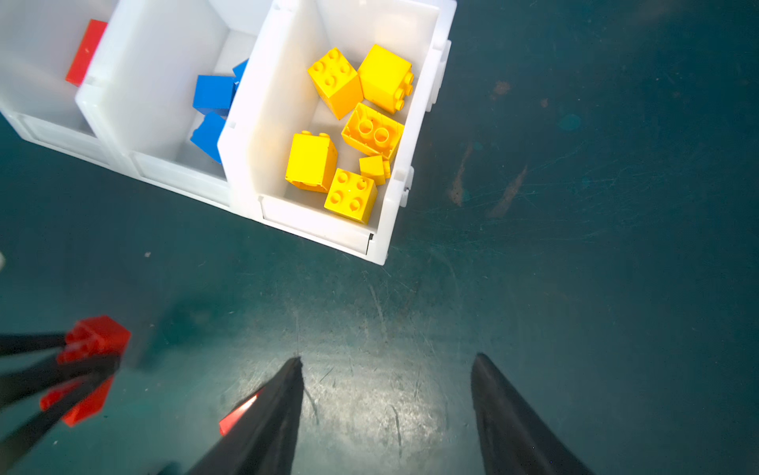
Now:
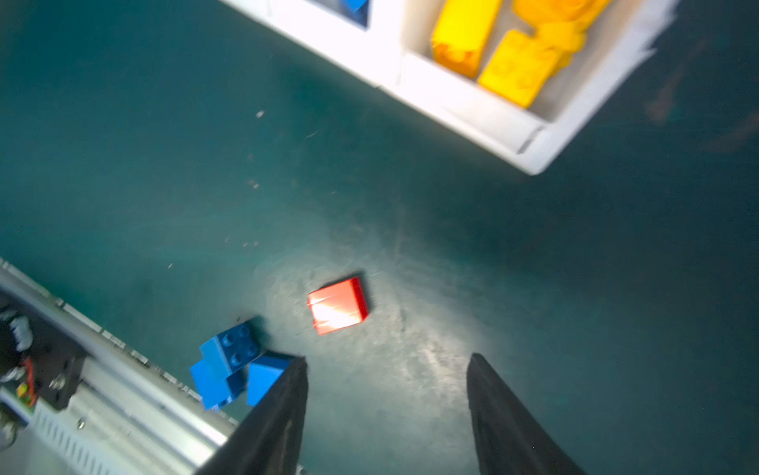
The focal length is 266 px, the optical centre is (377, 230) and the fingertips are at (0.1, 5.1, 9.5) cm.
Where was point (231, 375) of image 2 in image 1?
out of view
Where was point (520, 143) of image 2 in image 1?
[364, 247]
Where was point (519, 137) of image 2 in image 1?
[362, 243]
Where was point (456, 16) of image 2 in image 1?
[299, 161]
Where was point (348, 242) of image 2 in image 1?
[253, 354]
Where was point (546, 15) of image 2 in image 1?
[368, 149]
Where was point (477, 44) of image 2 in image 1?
[320, 179]
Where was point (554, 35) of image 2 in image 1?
[368, 166]
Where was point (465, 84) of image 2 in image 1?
[314, 211]
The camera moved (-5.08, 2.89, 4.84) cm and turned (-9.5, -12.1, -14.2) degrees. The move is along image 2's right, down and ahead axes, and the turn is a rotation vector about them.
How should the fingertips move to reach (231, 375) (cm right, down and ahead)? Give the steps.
In image 1: out of view, so can't triangulate
Estimated depth ≈ 23.4 cm
Right of the camera ≈ -12.9 cm
Down from the camera ≈ 11.9 cm
From the fingertips = (right, down, depth) − fingertips = (-12.9, 11.9, 23.4) − (0.1, 5.1, 9.5) = (-13.0, 6.8, 13.9) cm
If I closed now, would that point be between the fingertips? no
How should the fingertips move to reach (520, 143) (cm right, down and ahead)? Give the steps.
In image 1: (364, 247)
Lens distortion: small
With the camera's turn undone = (364, 247) rotated by (9.5, 12.1, 14.2) degrees = (422, 206)
Shift in x = 422 − 520 = -98 px
Pixels from centre = 422 − 377 = 45 px
Depth = (focal length × move right − pixels from centre × move ahead) / shift = (266 × (-5.08) − 45 × 4.84) / (-98) = (-1351.28 − 217.8) / (-98) = -1569.08 / (-98) = 16.0 cm
Right of the camera ≈ 8.6 cm
Down from the camera ≈ -4.8 cm
From the fingertips = (right, down, depth) − fingertips = (8.6, -4.8, 16.0) − (0.1, 5.1, 9.5) = (8.5, -9.9, 6.5) cm
If I closed now, would that point be between the fingertips? no
